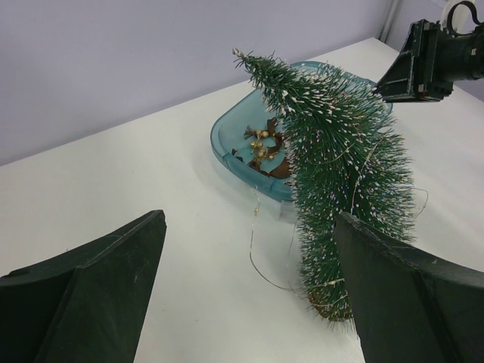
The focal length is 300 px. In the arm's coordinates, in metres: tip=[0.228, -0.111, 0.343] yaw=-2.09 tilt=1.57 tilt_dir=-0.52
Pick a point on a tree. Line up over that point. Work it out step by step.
Tree: pixel (349, 162)
Going straight down, the gripper lands at: (256, 350)
Offset right in the picture ~ 0.064 m
Offset up in the picture ~ 0.049 m
Picture right, in the arm's axes = (cos(yaw), sin(yaw)) = (cos(-2.09), sin(-2.09)) = (-0.496, -0.868)
Picture up, in the arm's axes = (-sin(yaw), cos(yaw)) = (0.868, -0.496)
Move = offset right * picture right + offset up * picture up = 0.064 * (-0.496, -0.868) + 0.049 * (0.868, -0.496) = (0.011, -0.080) m
New position = tip + move = (0.228, -0.111) + (0.011, -0.080) = (0.239, -0.191) m
Distance to move = sqrt(0.011**2 + (-0.080)**2) = 0.081 m
Already lined up (within 0.02 m)? 0.081 >= 0.02, so no
